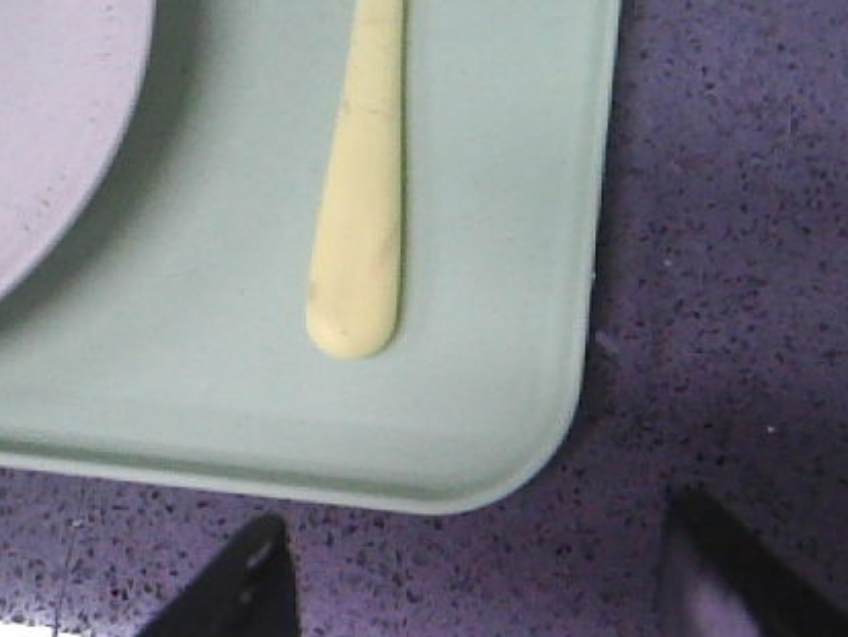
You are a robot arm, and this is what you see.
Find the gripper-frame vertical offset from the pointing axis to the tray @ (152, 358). down by 1.2 in
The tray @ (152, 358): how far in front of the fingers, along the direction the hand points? 5.2 in
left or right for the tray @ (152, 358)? left
